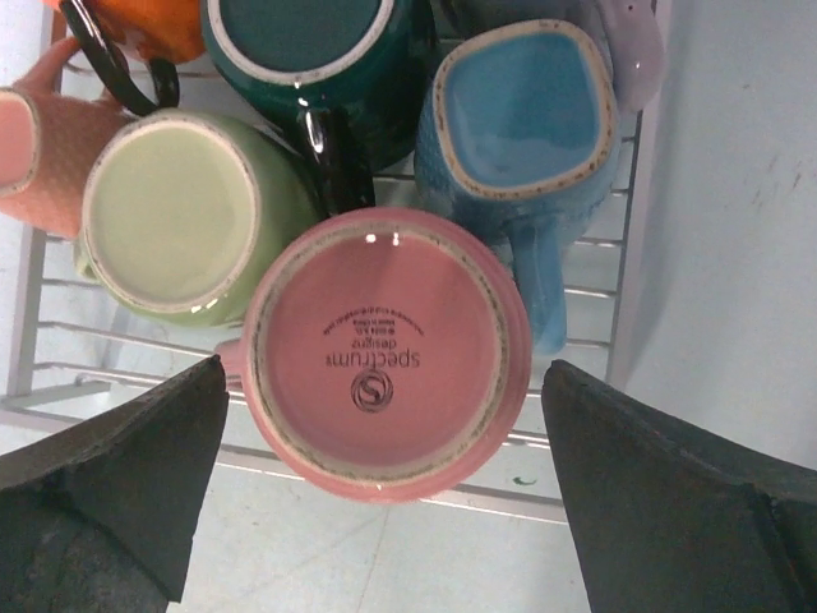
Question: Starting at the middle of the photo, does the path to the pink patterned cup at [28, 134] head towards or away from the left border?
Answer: Towards

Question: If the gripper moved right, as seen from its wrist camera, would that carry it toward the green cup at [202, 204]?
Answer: No

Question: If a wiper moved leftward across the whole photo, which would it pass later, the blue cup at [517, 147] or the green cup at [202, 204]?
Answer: The green cup

